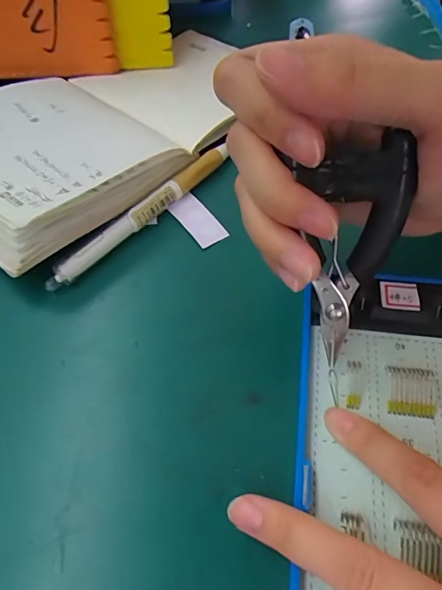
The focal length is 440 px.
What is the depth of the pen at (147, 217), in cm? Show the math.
Opposite edges: (45, 287), (227, 151)
Actual size across the view ≈ 12.8 cm
Size in pixels = √((227 − 45)² + (287 − 151)²) = 227 px
Depth = focal length × actual size ÷ size in pixels = 440 × 12.8 ÷ 227 = 24.8 cm
